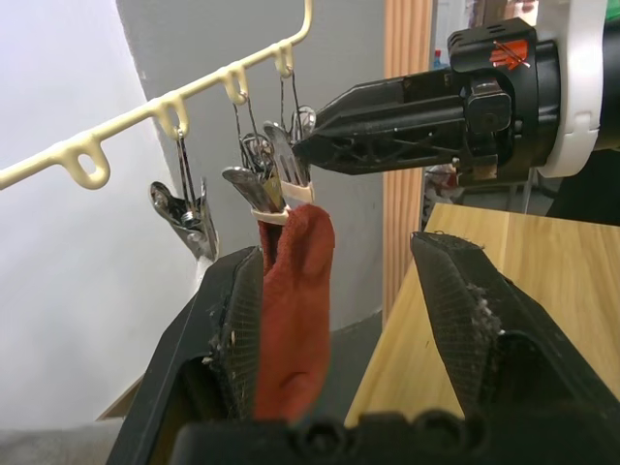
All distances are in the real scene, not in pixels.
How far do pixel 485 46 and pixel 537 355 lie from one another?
0.369ft

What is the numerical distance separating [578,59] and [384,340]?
0.855 ft

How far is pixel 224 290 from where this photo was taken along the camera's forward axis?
3.02 inches

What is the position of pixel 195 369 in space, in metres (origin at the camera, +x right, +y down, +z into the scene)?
(-0.020, 0.023, 0.064)

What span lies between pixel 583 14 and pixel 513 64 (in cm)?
2.2

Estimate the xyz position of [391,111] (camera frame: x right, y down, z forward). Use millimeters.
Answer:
(28, -44, 140)

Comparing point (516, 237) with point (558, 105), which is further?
point (516, 237)

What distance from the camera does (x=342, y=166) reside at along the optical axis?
0.513ft

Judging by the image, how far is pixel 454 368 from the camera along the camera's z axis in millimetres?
81

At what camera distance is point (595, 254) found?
42.6 centimetres

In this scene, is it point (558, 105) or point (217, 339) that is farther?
point (558, 105)

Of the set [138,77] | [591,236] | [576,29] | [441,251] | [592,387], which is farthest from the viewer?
[138,77]

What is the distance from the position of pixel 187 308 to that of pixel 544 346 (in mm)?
64

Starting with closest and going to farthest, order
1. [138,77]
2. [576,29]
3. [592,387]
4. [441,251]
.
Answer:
[592,387], [441,251], [576,29], [138,77]

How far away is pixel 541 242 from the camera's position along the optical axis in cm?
45.0

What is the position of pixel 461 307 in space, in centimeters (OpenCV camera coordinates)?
(2.9, 1.5, 7.5)

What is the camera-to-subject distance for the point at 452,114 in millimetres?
134

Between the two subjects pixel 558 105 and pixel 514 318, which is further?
pixel 558 105

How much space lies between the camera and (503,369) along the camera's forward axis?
67 mm

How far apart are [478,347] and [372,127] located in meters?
0.094

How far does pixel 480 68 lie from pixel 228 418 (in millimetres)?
134

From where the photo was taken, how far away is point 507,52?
131mm

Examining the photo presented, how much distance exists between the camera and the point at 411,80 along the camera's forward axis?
159 mm
